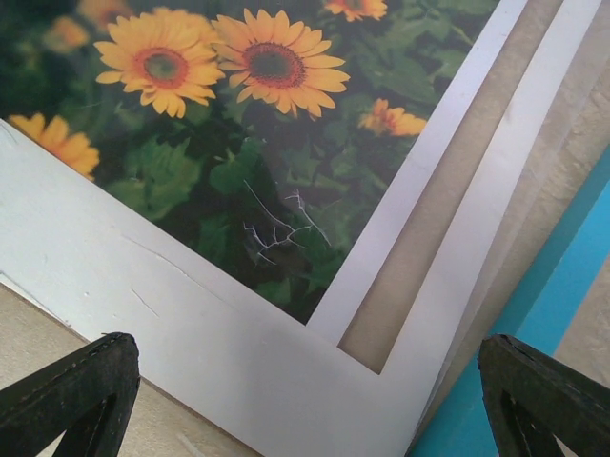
* **depth to the white mat located at <192, 325>:** 15.8 centimeters
* **the spot at <480, 283> depth estimate:** 19.3 centimeters
* **range the white mat located at <192, 325> to the spot at <480, 283>:** 14.4 centimeters
* **real distance the spot at <245, 147> to the spot at <27, 384>:** 14.1 centimeters
* **the spot at <336, 212> z distance from camera:** 18.8 centimeters
